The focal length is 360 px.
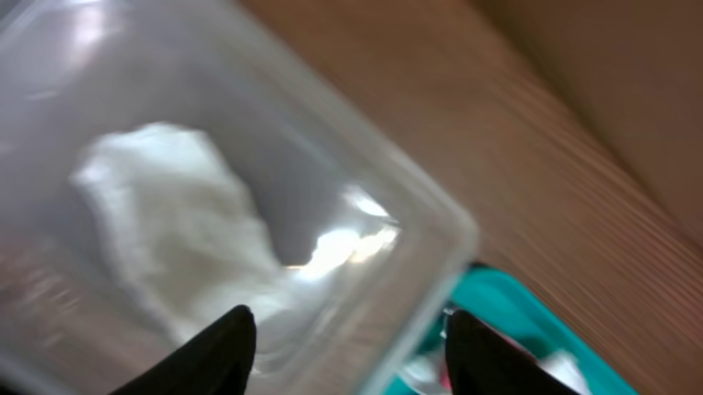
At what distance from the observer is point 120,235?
24.0 cm

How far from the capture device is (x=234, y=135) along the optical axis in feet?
0.86

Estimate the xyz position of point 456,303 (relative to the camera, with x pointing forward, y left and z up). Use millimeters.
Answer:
(302, -87, -89)

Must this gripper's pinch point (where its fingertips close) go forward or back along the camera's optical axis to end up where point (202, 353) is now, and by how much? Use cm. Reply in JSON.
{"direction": "back", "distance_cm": 2.9}

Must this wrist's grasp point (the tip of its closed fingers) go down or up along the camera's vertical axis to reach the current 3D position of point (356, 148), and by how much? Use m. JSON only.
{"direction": "up", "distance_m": 0.073}

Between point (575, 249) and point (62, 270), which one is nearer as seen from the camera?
point (62, 270)

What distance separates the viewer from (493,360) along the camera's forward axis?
67 mm

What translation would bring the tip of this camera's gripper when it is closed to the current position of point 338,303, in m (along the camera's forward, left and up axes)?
(0.184, 0.011, -0.048)

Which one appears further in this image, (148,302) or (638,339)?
(638,339)

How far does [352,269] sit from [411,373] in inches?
4.05

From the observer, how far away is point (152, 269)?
0.765 feet

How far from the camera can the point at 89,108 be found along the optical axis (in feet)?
0.81

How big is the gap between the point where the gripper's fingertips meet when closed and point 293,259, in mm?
181

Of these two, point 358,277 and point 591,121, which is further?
point 591,121

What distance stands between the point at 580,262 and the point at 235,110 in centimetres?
33.1

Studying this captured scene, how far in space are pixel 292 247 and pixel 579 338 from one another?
0.28m

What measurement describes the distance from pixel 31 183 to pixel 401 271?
272mm

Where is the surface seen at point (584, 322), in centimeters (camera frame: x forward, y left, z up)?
(33.2, -21.7, -11.6)

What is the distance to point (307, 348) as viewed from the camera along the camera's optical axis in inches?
10.85

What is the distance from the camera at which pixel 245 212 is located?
258 millimetres

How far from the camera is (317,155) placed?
0.898 ft

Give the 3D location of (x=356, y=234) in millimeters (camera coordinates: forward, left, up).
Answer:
(281, -2, -28)

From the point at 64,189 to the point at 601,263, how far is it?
1.474ft

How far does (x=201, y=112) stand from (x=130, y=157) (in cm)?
5.7

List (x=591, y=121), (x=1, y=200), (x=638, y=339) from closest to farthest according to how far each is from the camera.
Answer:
(x=1, y=200)
(x=591, y=121)
(x=638, y=339)

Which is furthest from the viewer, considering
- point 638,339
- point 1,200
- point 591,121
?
point 638,339

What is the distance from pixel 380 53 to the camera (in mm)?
292
